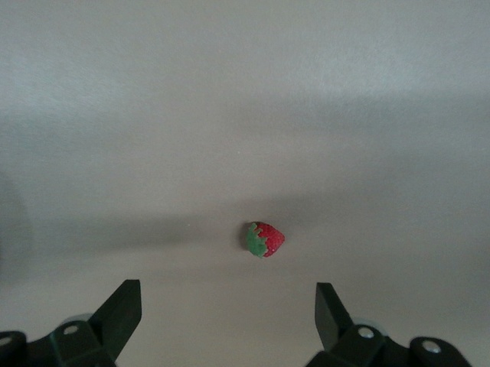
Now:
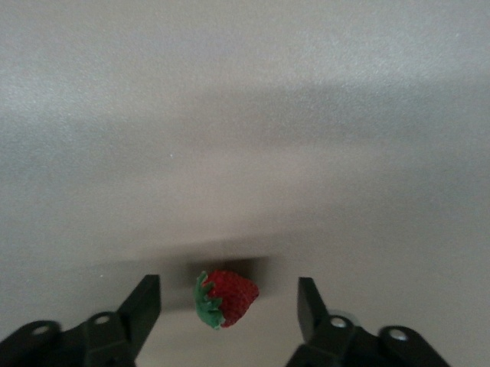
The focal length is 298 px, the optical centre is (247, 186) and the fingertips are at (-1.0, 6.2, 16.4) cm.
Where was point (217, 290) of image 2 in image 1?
[263, 233]
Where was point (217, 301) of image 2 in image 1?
[264, 239]
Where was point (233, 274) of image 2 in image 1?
[271, 227]
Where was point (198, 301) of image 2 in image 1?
[249, 239]
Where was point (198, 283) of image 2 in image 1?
[251, 229]
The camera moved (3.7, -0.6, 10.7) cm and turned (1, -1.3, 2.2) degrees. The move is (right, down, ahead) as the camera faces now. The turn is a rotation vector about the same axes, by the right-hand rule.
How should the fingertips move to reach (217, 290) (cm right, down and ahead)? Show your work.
Same point in image 1: (263, 233)
Lens distortion: small
Corrected for the turn = (263, 233) rotated by (-1, 1.3, -2.2) degrees = (272, 238)
Disparity in x = 272 - 217 = 55 px
Pixels from centre = 272 - 247 = 25 px
Depth = (focal length * move right - pixels from centre * move ahead) / disparity = (298 * 3.7 - 25 * 10.7) / 55 = (1102.6 - 267.5) / 55 = 835.1 / 55 = 15.2 cm
Right of the camera = (x - centre x) * depth / focal length = (217 - 247) * 15.2 / 298 = -1.5 cm
Down from the camera = (y - centre y) * depth / focal length = (290 - 186) * 15.2 / 298 = 5.3 cm
From the fingertips = (right, down, depth) - fingertips = (-1.5, 5.3, 15.2) - (-1.0, 6.2, 16.4) = (-0.5, -0.9, -1.2) cm
Between the fingers? maybe
